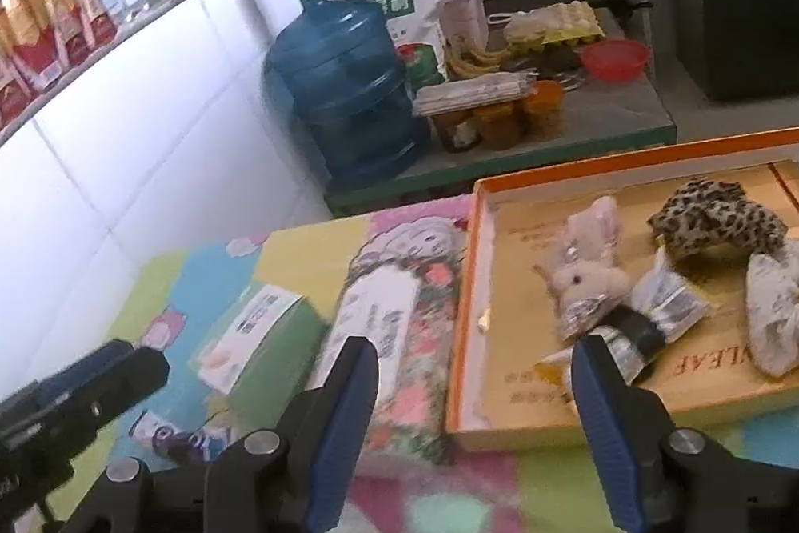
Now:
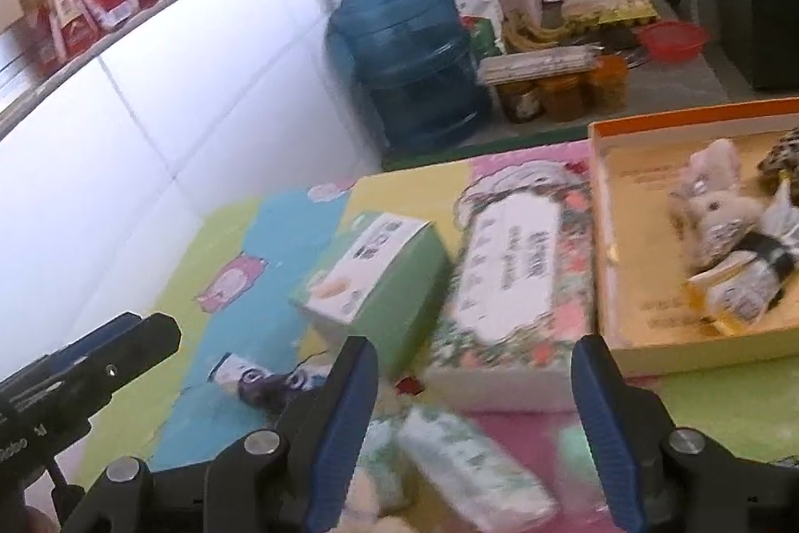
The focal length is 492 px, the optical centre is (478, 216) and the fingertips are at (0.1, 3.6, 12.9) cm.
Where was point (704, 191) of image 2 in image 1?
[574, 259]
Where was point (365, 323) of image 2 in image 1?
[240, 395]
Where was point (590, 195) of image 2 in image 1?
[458, 266]
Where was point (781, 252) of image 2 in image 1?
[648, 328]
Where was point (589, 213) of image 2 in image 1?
[453, 286]
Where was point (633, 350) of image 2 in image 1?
[489, 428]
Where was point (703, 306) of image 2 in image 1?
[562, 384]
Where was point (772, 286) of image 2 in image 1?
[634, 365]
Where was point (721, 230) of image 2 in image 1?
[580, 308]
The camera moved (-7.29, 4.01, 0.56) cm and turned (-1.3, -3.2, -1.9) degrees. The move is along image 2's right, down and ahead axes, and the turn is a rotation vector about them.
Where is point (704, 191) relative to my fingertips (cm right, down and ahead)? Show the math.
Same point in image 1: (574, 259)
Lens distortion: too large to triangulate
Depth ≈ 30.7 cm
Right of the camera ≈ 15.3 cm
Down from the camera ≈ -1.7 cm
Offset = (right, down, depth) − fingertips = (15.3, -1.7, 30.7) − (0.1, 3.6, 12.9) = (15.2, -5.3, 17.8) cm
If I closed now, would that point be between the fingertips? no
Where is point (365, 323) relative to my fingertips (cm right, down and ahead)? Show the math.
Same point in image 1: (240, 395)
Lens distortion: too large to triangulate
Depth ≈ 27.9 cm
Right of the camera ≈ -6.7 cm
Down from the camera ≈ 6.3 cm
Offset = (right, down, depth) − fingertips = (-6.7, 6.3, 27.9) − (0.1, 3.6, 12.9) = (-6.8, 2.7, 15.0) cm
If I closed now, would that point be between the fingertips? no
